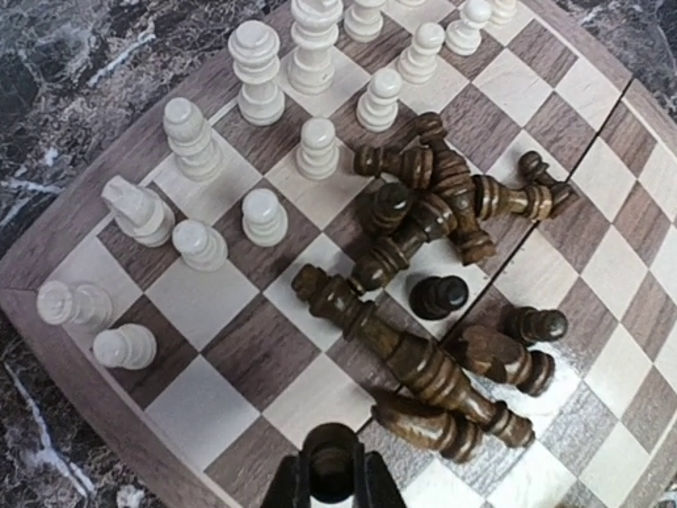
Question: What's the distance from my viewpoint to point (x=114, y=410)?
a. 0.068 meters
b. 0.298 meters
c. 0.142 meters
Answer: c

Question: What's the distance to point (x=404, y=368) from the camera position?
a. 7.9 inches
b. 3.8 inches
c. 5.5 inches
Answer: c

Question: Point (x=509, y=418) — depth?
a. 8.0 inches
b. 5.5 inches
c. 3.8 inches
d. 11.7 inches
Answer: b

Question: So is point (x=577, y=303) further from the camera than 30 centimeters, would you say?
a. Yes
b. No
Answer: b

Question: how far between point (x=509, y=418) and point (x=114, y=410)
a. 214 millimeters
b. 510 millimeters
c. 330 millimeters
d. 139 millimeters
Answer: d

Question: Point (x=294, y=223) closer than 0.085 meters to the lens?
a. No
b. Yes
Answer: a

